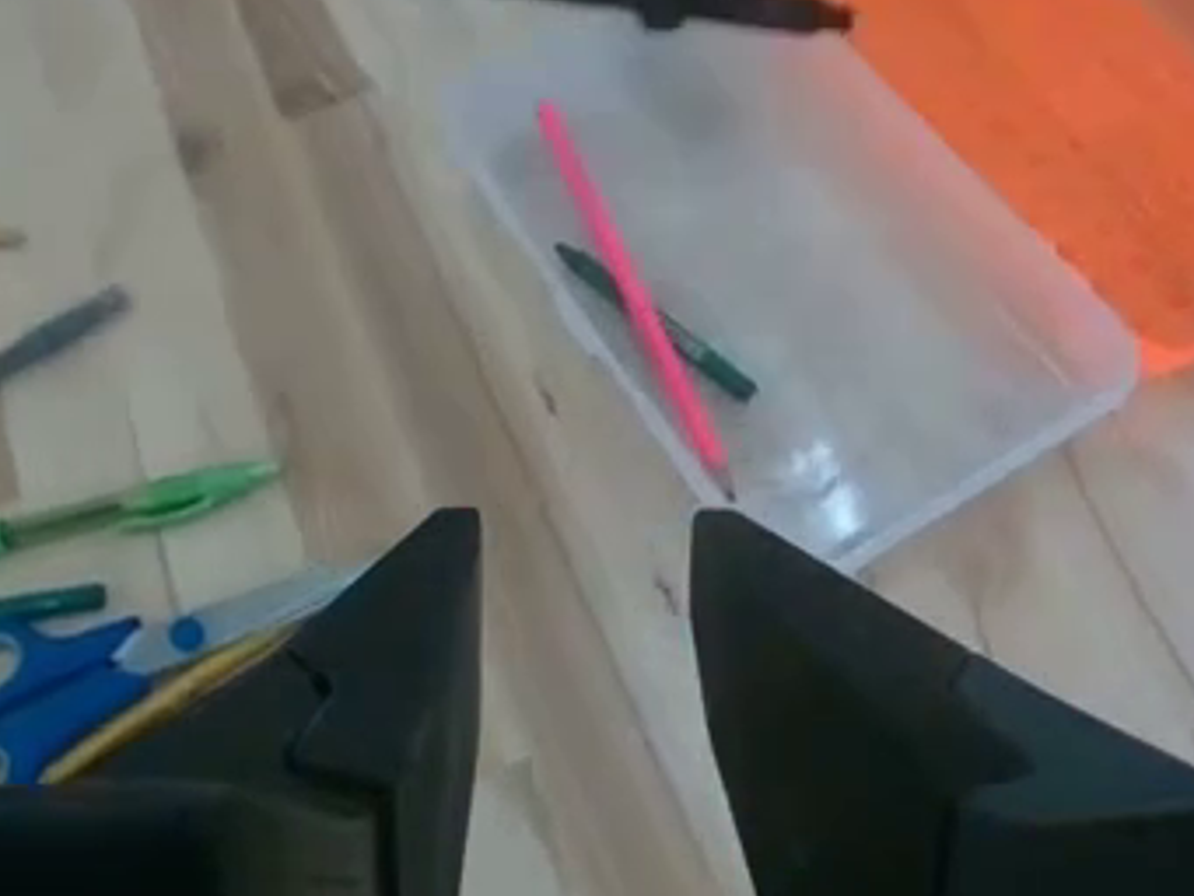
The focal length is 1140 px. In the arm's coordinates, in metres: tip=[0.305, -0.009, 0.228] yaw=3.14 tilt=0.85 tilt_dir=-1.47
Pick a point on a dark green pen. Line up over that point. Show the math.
Dark green pen: at (716, 369)
Where the gripper would land: (615, 820)
Offset right in the image ≈ 0.041 m
Offset up in the image ≈ 0.138 m
Image right, in the arm's axes = (cos(yaw), sin(yaw)) = (cos(3.14), sin(3.14)) = (-1.000, 0.002)
Image up, in the arm's axes = (-sin(yaw), cos(yaw)) = (-0.002, -1.000)
Move = offset right × image right + offset up × image up = 0.041 × (-1.000, 0.002) + 0.138 × (-0.002, -1.000) = (-0.041, -0.138) m
Goal = tip + move = (0.305, -0.009) + (-0.041, -0.138) = (0.264, -0.147) m
Length of the move = √((-0.041)² + (-0.138)²) = 0.144 m
Lined up before the move (within 0.02 m)? 0.144 ≥ 0.02, so no
